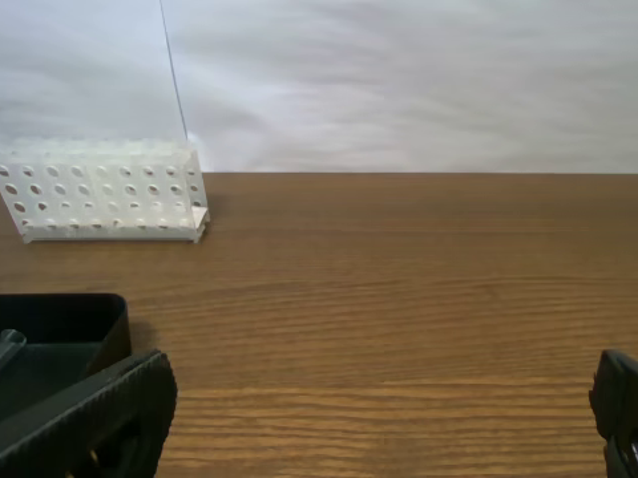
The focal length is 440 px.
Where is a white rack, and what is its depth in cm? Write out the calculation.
Position in the image: (87, 190)
Edges: (97, 140), (98, 239)
Apparent size = √((98 - 97)² + (239 - 140)²) = 99 px
Actual size ≈ 10.1 cm
Depth = focal length · actual size / apparent size = 440 · 10.1 / 99 = 44.9 cm
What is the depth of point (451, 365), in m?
0.329
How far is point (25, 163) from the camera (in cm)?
40.6
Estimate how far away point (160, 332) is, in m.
0.344
